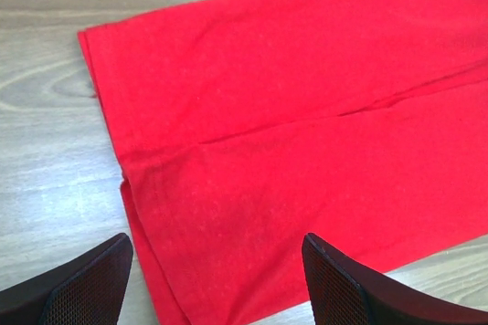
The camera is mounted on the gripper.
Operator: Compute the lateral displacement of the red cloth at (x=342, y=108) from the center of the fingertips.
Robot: Right by 9.0 centimetres
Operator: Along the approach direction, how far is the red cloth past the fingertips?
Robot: About 14.0 centimetres
